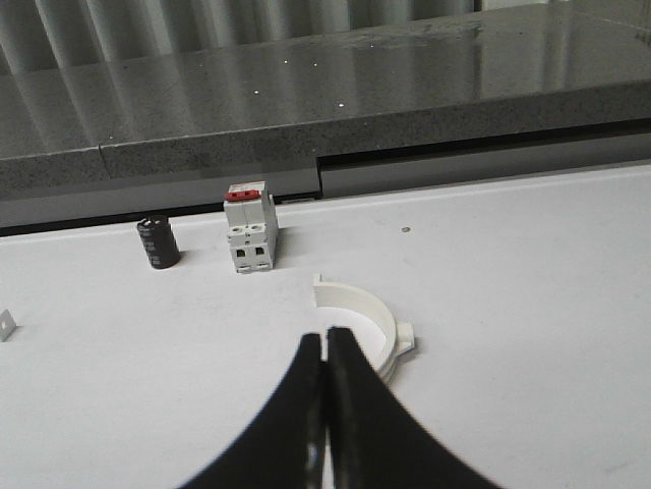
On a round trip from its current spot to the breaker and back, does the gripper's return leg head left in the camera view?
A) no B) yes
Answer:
A
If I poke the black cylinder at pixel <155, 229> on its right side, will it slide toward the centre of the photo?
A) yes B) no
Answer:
B
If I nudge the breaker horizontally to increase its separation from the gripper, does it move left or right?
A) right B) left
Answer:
B
